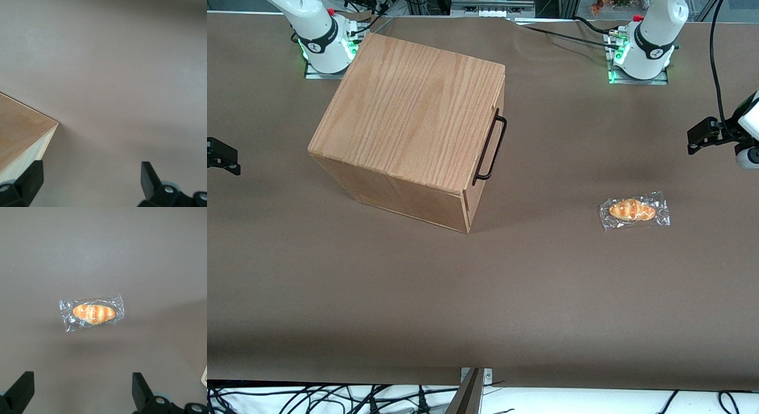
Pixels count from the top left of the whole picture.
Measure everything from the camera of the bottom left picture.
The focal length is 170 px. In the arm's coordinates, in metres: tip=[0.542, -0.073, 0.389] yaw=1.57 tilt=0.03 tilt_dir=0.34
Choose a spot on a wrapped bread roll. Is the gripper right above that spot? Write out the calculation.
Wrapped bread roll: at (94, 313)
Spot straight below the gripper: (88, 307)
Gap right in the image ≈ 0.018 m
Gap up in the image ≈ -0.019 m
Image right, in the arm's axes = (cos(yaw), sin(yaw)) = (cos(1.57), sin(1.57)) = (0.001, 1.000)
Image up, in the arm's axes = (-sin(yaw), cos(yaw)) = (-1.000, 0.001)
Move = gap right · image right + gap up · image up = 0.018 · (0.001, 1.000) + (-0.019) · (-1.000, 0.001) = (0.019, 0.018) m
Target = tip + move = (0.542, -0.073) + (0.019, 0.018) = (0.561, -0.055) m
Length of the move = √(0.019² + 0.018²) = 0.026 m
Lined up (within 0.02 m)? 0.026 ≥ 0.02, so no
